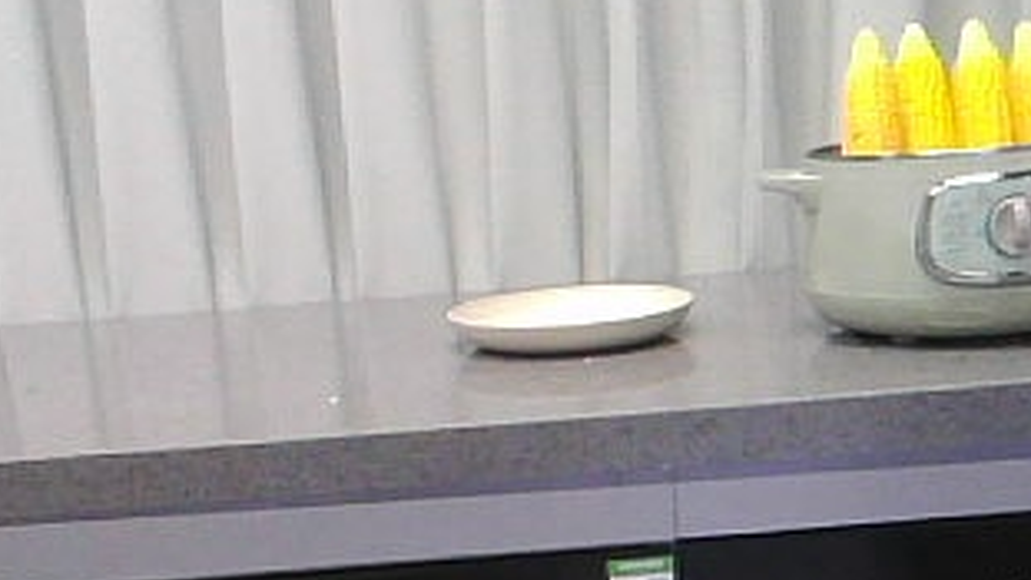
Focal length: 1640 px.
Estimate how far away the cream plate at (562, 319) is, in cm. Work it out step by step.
True size ≈ 18.3 cm
Endpoints: (460, 329), (687, 308)
Size in pixels = √((687 - 460)² + (329 - 308)²) = 228 px
Distance from the camera = focal length · true size / size in pixels = 1640 · 18.3 / 228 = 131.6 cm
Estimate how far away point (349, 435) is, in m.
1.029
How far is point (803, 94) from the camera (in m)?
1.598
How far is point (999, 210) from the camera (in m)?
1.123
